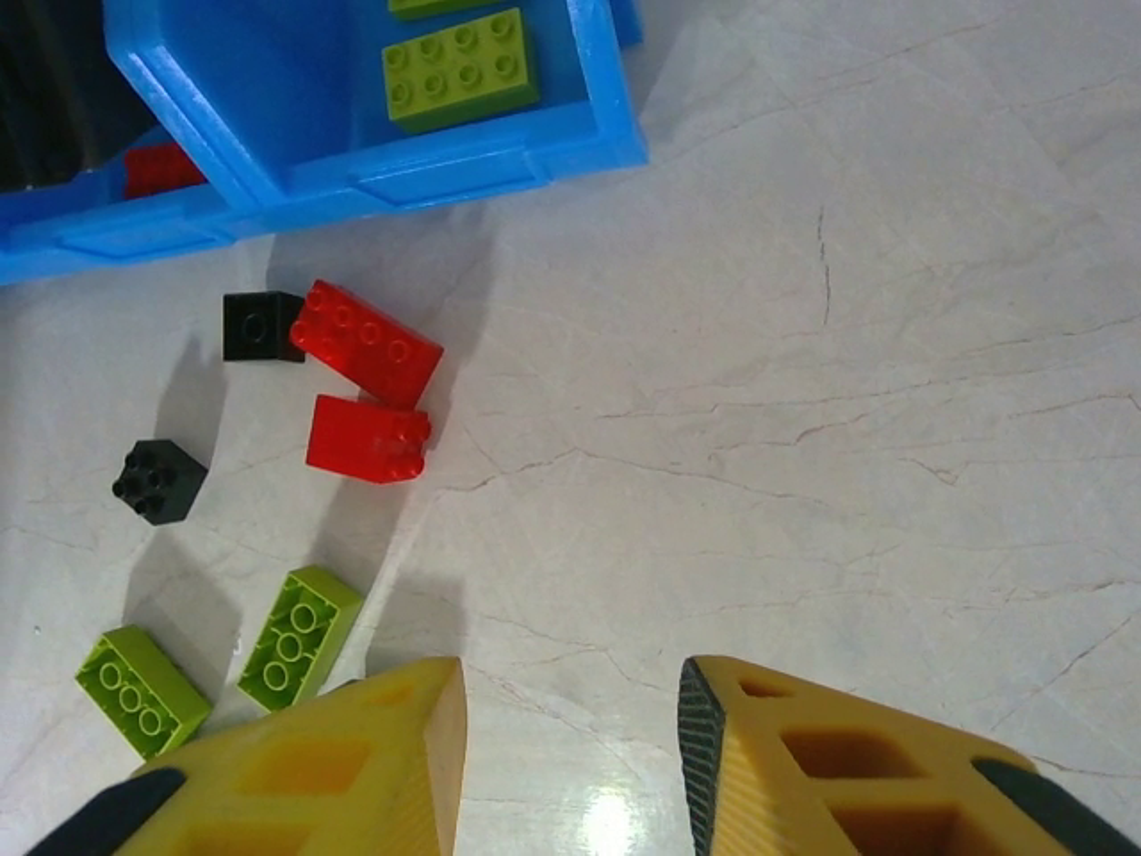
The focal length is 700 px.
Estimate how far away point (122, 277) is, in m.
0.372
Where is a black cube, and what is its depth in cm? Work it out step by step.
Location: (259, 320)
Endpoints: (263, 293), (263, 359)
Apparent size = 359 − 293 = 66 px
Actual size ≈ 3.0 cm
Distance from the camera = focal length × actual size / apparent size = 700 × 3.0 / 66 = 31.8 cm
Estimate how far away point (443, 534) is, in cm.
32.0
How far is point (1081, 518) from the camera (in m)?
0.249
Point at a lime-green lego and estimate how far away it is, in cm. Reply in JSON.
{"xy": [129, 676], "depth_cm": 35.1}
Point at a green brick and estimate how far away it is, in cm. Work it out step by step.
Location: (314, 610)
Endpoints: (266, 625), (335, 657)
Apparent size = √((335 − 266)² + (657 − 625)²) = 76 px
Actual size ≈ 3.6 cm
Distance from the camera = focal length × actual size / apparent size = 700 × 3.6 / 76 = 33.2 cm
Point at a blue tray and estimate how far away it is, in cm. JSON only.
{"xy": [255, 84], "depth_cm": 26.8}
